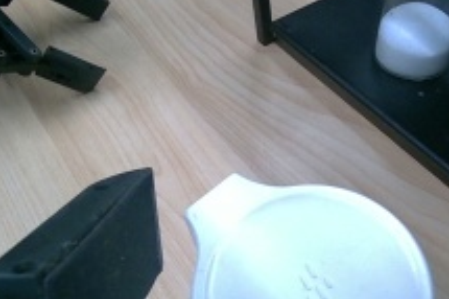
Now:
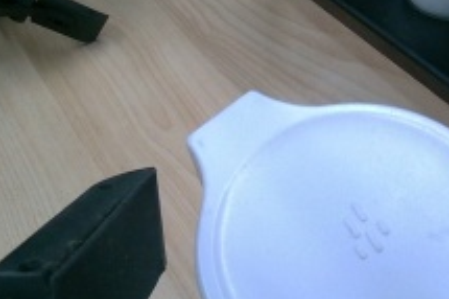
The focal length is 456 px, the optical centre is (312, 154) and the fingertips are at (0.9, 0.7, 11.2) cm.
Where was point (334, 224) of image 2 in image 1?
[293, 280]
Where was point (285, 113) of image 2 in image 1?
[260, 193]
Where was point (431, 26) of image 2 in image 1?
[395, 84]
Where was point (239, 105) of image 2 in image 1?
[224, 185]
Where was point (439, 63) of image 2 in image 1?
[401, 120]
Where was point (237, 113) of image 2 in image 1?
[223, 191]
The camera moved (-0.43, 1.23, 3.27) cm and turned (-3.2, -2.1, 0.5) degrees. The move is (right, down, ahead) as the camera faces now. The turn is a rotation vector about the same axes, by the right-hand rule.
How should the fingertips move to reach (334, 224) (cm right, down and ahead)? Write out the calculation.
Same point in image 1: (293, 280)
Lens distortion: small
Without the rotation = (293, 280) rotated by (3.2, 2.1, -0.5) degrees = (311, 253)
Parallax in y = 253 − 224 = 29 px
Pixels from centre = 253 − 154 = 99 px
Depth = (focal length × move down − pixels from centre × move ahead) ÷ parallax = (456 × 1.23 − 99 × 3.27) ÷ 29 = (560.88 − 323.73) ÷ 29 = 237.15 ÷ 29 = 8.2 cm
Right of the camera = (x − centre x) × depth ÷ focal length = (334 − 312) × 8.2 ÷ 456 = 0.4 cm
Down from the camera = (y − centre y) × depth ÷ focal length = (224 − 154) × 8.2 ÷ 456 = 1.3 cm
Offset = (right, down, depth) − fingertips = (0.4, 1.3, 8.2) − (0.9, 0.7, 11.2) = (-0.5, 0.6, -3.0) cm
Between the fingers? maybe
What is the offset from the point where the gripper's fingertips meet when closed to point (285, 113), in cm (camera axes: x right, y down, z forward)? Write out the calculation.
Same point in image 1: (260, 193)
Lens distortion: small
Without the rotation = (260, 193) rotated by (3.2, 2.1, -0.5) degrees = (277, 168)
Parallax in y = 168 − 113 = 55 px
Pixels from centre = 168 − 154 = 14 px
Depth = (focal length × move down − pixels from centre × move ahead) ÷ parallax = (456 × 1.23 − 14 × 3.27) ÷ 55 = (560.88 − 45.78) ÷ 55 = 515.1 ÷ 55 = 9.4 cm
Right of the camera = (x − centre x) × depth ÷ focal length = (285 − 312) × 9.4 ÷ 456 = -0.6 cm
Down from the camera = (y − centre y) × depth ÷ focal length = (113 − 154) × 9.4 ÷ 456 = -0.8 cm
Offset = (right, down, depth) − fingertips = (-0.6, -0.8, 9.4) − (0.9, 0.7, 11.2) = (-1.5, -1.5, -1.8) cm
Between the fingers? no
